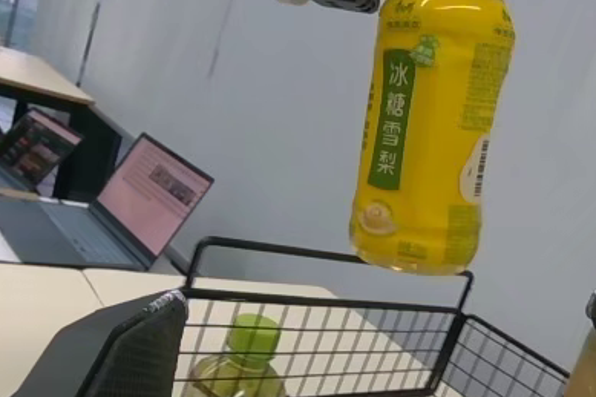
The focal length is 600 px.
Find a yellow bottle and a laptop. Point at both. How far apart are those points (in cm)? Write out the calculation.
Yellow bottle: at (443, 55), depth ≈ 21.5 cm
Laptop: at (153, 190), depth ≈ 111.2 cm
Gap in the image plane ≈ 39.9 cm
Depth gap = 111.2 - 21.5 = 89.7 cm
Total distance = √(gap in the image plane² + depth gap²) = √(39.9² + 89.7²) = 98.2 cm
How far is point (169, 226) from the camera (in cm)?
105.4
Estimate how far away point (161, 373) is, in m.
0.09
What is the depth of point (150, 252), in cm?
104.9
